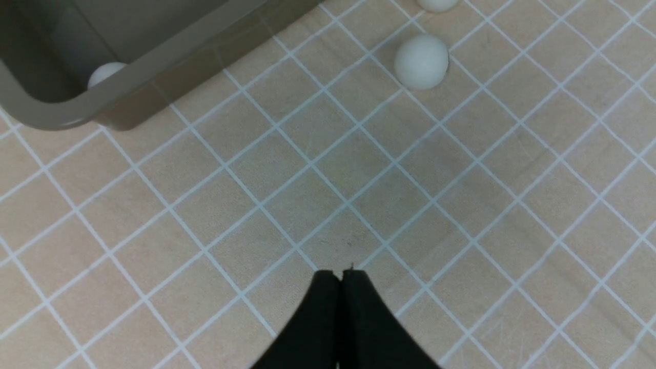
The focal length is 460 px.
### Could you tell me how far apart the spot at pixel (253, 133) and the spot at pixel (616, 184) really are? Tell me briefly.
~27.2 centimetres

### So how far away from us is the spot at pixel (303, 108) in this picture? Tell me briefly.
Close to 35.0 centimetres.

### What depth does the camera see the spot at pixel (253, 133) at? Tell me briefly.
Estimated at 34.2 centimetres.

